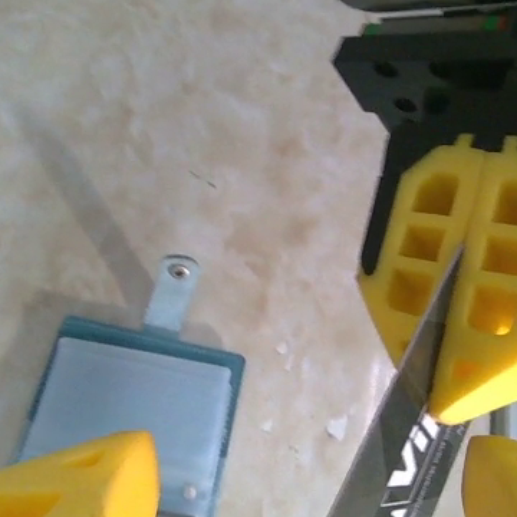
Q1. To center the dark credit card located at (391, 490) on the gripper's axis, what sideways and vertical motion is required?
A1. 1.8 cm to the right; 2.8 cm down

